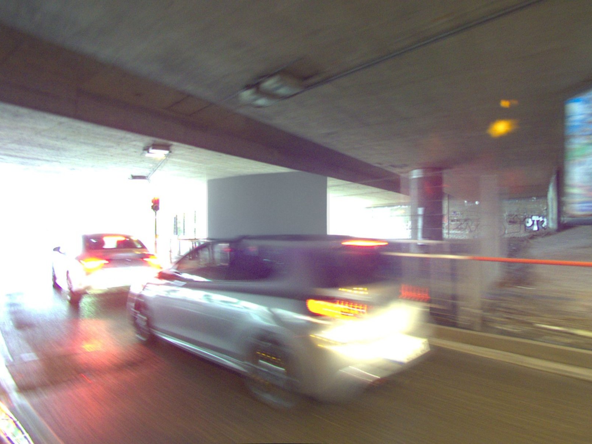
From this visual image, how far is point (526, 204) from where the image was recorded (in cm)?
4005

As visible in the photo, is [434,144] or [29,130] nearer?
[29,130]

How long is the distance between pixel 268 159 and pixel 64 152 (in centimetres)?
867

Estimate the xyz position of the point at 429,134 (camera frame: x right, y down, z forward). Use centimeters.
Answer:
(435, -279, 1225)

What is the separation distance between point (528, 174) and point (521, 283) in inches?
768

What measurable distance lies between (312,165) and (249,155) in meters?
5.77

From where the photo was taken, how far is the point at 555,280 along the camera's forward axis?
6.29 meters

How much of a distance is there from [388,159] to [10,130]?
551 inches

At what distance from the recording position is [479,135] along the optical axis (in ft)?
41.4

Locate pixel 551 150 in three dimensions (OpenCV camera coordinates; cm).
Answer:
(1036, -285, 1534)

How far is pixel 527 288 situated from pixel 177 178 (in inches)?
786

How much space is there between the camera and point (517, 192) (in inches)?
1365

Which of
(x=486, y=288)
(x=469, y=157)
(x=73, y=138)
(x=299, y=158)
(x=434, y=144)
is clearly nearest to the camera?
(x=486, y=288)

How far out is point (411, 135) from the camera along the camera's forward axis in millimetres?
12460

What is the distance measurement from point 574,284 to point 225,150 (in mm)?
12610

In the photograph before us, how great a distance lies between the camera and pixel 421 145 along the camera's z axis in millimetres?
13960

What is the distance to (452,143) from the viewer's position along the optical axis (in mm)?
13560

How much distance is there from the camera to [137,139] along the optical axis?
42.3 ft

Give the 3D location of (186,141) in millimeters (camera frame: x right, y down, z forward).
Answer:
(-4103, -2908, 13669)

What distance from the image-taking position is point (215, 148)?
15.0 m

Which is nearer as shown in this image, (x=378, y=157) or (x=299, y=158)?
(x=378, y=157)

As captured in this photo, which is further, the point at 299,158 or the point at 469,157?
the point at 299,158

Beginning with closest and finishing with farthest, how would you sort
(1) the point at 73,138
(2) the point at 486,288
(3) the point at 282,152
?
(2) the point at 486,288 → (1) the point at 73,138 → (3) the point at 282,152
